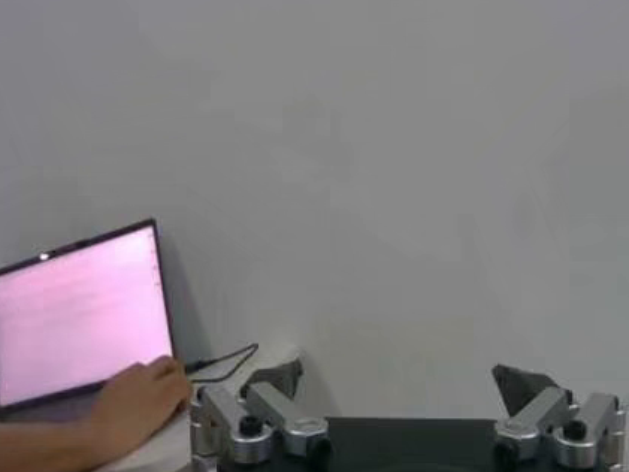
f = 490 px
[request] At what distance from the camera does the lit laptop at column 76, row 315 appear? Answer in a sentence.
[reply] In camera coordinates, the lit laptop at column 76, row 315 has a depth of 826 mm.
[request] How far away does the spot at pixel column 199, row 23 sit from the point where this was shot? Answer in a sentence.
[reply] The image puts the spot at pixel column 199, row 23 at a depth of 768 mm.
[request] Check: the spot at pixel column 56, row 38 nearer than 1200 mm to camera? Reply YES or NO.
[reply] YES
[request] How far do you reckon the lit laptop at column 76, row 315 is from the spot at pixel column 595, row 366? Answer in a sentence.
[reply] The vector from the lit laptop at column 76, row 315 to the spot at pixel column 595, row 366 has a length of 784 mm.
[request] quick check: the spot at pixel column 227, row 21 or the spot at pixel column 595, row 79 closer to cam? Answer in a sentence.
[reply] Comparing how far the spot at pixel column 227, row 21 and the spot at pixel column 595, row 79 are from the camera, the nearer is the spot at pixel column 595, row 79.
